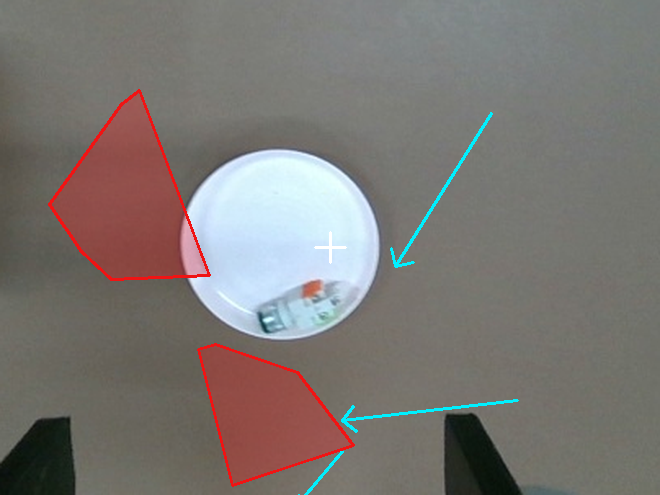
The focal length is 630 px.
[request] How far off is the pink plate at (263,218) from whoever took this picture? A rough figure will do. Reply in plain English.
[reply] It's about 24 inches away.
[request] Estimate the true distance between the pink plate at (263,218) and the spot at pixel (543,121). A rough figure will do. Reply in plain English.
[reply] 11 inches
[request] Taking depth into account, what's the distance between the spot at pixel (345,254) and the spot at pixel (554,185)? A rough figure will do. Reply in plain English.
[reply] Roughly 8 inches in a straight line.
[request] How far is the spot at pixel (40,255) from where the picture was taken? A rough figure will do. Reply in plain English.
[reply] About 24 inches from the camera.
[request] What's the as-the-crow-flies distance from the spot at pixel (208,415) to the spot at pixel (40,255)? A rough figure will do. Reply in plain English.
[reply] 9 inches
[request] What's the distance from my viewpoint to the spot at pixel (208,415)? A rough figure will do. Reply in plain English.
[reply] Estimated at 26 inches.
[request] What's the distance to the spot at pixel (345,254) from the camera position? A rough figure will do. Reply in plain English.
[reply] About 24 inches.
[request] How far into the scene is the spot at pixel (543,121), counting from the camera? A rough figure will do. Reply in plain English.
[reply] The depth is 23 inches.
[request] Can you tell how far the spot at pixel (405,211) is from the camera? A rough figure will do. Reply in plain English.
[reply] Around 24 inches.
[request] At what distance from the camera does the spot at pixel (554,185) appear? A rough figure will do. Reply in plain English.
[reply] Maybe 24 inches.
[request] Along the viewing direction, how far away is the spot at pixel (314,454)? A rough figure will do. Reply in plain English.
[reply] It's about 26 inches away.
